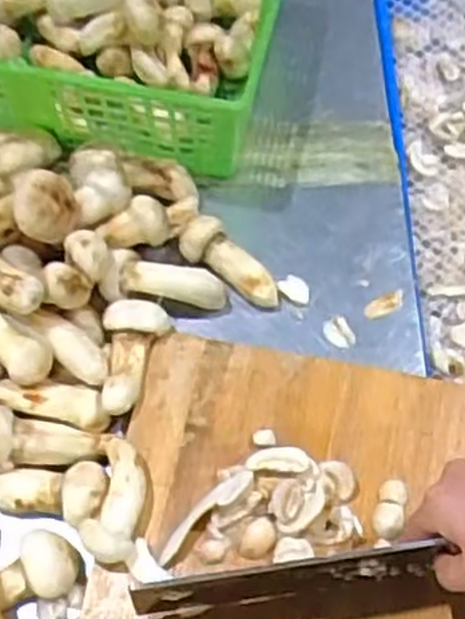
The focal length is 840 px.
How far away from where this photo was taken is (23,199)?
0.57 metres

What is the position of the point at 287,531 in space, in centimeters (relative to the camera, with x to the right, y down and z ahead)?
(3.6, 14.5, 53.3)

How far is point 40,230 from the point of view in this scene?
0.59m

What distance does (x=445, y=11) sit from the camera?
971 millimetres

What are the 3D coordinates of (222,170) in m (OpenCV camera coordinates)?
(-0.008, -0.112, 0.704)

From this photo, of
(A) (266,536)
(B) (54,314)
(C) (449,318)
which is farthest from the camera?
(C) (449,318)

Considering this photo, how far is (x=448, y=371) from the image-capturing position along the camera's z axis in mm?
757

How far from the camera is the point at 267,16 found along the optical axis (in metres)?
0.64

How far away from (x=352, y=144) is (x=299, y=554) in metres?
0.35

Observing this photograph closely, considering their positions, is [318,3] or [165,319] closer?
[165,319]

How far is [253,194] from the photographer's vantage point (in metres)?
0.70

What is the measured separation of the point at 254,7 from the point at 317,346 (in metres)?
0.31

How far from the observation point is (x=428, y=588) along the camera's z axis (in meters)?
0.52

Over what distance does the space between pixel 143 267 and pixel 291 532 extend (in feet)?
0.73

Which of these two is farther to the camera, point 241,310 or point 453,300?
point 453,300

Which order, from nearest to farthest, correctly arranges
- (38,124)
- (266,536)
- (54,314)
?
(266,536)
(54,314)
(38,124)

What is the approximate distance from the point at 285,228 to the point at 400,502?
0.796 ft

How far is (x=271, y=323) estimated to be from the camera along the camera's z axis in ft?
2.11

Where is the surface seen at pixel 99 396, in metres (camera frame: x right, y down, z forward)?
(-0.092, 0.061, 0.582)

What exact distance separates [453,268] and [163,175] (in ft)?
1.02

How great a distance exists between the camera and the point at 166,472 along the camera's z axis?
567 mm

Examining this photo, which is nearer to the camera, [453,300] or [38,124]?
[38,124]

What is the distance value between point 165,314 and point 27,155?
0.15m
